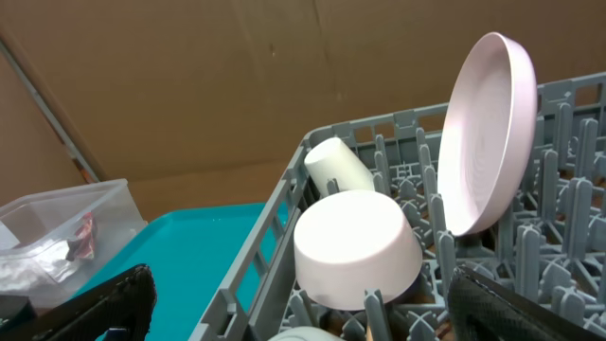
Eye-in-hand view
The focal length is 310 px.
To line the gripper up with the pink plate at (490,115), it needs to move 18.1cm to the right.
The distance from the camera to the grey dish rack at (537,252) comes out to 20.6cm.
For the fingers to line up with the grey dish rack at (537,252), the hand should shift 16.0cm to the right.
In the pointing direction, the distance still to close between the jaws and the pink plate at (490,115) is 21.7cm.
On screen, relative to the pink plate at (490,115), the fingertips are lower.
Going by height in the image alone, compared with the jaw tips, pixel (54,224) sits higher.
